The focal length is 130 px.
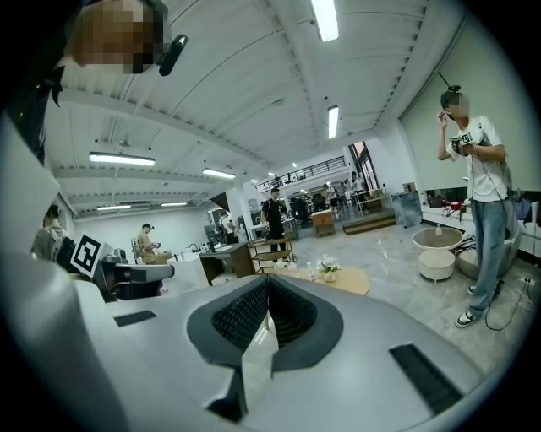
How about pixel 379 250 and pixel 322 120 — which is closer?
pixel 379 250

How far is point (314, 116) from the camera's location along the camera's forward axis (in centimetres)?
220.4

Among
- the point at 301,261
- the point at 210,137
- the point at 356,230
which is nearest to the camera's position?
the point at 210,137

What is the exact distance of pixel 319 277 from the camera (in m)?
1.047

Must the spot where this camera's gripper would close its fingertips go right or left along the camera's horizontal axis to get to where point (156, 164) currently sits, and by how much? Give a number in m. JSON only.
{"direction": "left", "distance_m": 2.630}

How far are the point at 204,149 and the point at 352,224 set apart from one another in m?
4.324

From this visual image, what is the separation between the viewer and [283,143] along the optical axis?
10.297ft

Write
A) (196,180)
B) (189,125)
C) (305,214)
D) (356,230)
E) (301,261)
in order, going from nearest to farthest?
1. (189,125)
2. (301,261)
3. (356,230)
4. (196,180)
5. (305,214)

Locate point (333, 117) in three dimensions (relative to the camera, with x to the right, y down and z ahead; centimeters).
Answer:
(114.5, -172.6, 184.8)

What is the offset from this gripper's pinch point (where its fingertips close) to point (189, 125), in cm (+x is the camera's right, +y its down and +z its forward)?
(-130.1, -149.7, 154.1)

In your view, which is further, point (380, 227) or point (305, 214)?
point (305, 214)

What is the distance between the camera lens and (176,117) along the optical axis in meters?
1.406

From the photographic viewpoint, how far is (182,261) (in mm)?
2521

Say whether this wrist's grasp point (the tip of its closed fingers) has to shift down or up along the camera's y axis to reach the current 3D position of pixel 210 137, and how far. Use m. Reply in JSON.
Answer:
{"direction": "up", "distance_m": 1.465}

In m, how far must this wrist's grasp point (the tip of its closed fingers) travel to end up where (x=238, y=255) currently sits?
1.885

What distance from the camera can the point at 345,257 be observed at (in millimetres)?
2059

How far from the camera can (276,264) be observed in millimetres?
1209

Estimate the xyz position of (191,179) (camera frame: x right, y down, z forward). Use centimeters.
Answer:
(-245.7, -107.1, 359.0)

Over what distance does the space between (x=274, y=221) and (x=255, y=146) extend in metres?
1.989

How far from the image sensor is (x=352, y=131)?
295.5 centimetres

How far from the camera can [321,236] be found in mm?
3792

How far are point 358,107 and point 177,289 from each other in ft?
18.520

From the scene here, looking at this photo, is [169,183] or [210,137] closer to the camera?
[210,137]

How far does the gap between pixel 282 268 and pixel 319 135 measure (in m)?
3.428

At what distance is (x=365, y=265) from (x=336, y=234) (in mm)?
1988

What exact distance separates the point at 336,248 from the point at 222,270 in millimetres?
2465

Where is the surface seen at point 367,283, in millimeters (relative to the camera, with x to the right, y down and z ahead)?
(717, 515, 739)
